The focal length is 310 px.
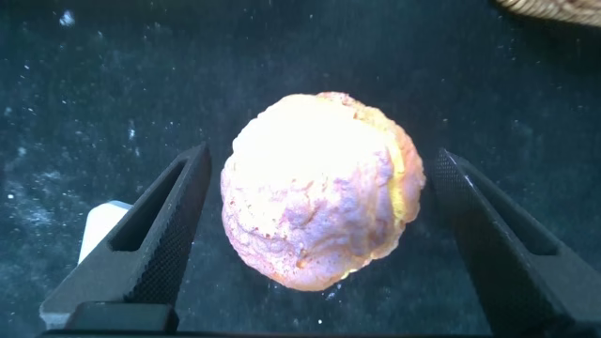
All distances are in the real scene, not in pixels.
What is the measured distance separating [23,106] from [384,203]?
0.544ft

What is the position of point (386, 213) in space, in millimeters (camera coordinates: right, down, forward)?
(27, 13, 95)

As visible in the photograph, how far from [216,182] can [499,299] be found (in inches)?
4.60

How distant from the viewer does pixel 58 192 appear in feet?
0.484

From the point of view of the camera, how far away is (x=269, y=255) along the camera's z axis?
3.81 inches

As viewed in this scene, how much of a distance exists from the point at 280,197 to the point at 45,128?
129 mm

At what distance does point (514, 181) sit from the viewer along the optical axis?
0.464 feet

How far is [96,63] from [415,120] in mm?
146

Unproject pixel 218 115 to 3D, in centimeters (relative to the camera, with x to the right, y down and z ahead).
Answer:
(-3.7, -2.6, 13.9)

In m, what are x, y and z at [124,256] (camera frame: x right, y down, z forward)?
(-0.044, 0.021, 0.076)

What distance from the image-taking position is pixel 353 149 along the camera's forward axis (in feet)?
0.299

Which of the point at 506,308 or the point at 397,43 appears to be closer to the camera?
the point at 506,308

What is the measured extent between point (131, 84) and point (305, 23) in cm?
8.3

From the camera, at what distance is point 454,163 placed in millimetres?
112

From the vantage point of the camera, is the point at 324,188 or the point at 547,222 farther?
the point at 547,222

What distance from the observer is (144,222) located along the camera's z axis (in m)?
0.089

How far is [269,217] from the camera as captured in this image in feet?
0.296

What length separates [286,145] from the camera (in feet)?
0.303

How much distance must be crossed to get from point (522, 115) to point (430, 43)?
2.10 inches

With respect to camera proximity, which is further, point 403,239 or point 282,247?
point 403,239

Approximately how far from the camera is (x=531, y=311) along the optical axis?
7.2 centimetres
